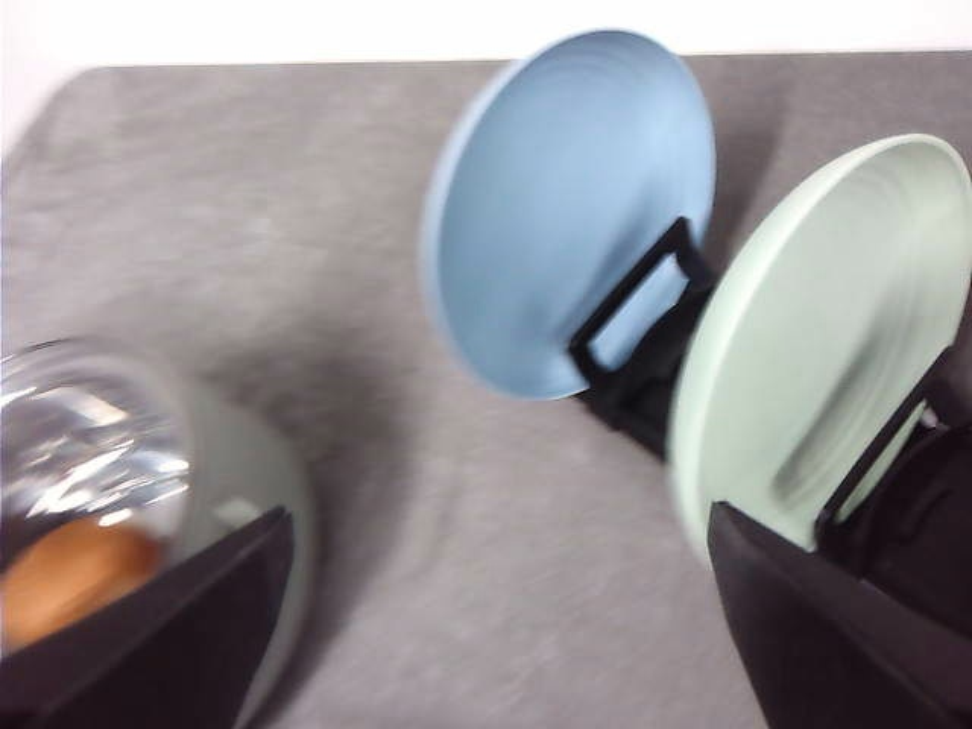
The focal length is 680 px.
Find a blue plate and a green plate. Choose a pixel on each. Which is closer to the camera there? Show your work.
Blue plate: at (571, 213), depth ≈ 39.5 cm
Green plate: at (820, 350), depth ≈ 32.5 cm
Depths: 32.5 < 39.5
Answer: green plate
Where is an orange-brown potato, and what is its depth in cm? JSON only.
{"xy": [67, 577], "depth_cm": 38.1}
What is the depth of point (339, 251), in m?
0.578
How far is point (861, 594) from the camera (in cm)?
8.8
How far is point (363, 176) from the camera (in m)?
0.612
